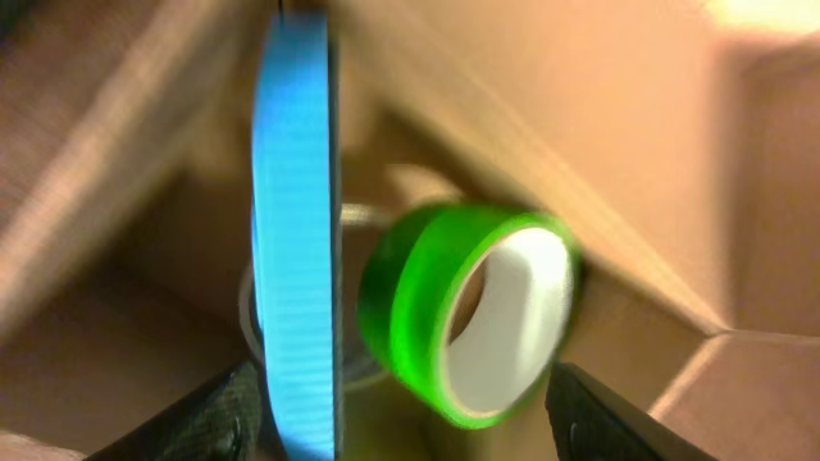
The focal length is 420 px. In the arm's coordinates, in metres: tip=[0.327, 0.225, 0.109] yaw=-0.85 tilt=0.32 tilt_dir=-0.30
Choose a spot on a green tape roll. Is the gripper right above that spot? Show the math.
Green tape roll: at (470, 375)
Where the gripper would land: (346, 246)
Gap right in the picture ≈ 0.047 m
Gap up in the picture ≈ -0.049 m
Picture right, in the arm's axes = (cos(yaw), sin(yaw)) = (cos(-0.85), sin(-0.85)) = (0.660, -0.751)
Picture up, in the arm's axes = (-sin(yaw), cos(yaw)) = (0.751, 0.660)
Move = gap right × picture right + gap up × picture up = 0.047 × (0.660, -0.751) + (-0.049) × (0.751, 0.660) = (-0.006, -0.068) m
Target = tip + move = (0.327, 0.225) + (-0.006, -0.068) = (0.321, 0.157) m
Length of the move = √((-0.006)² + (-0.068)²) = 0.068 m
Lined up (within 0.02 m)? 0.068 ≥ 0.02, so no
